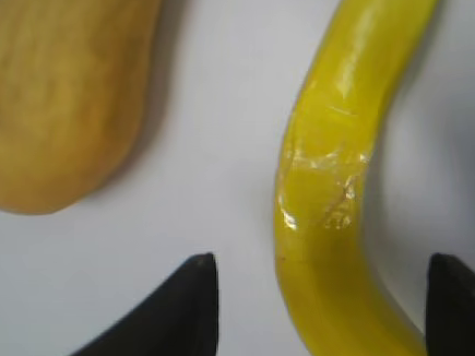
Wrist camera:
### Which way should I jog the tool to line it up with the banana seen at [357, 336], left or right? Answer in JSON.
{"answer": "right"}

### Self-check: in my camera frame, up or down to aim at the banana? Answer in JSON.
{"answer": "down"}

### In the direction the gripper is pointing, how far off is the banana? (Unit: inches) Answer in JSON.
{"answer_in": 2.0}

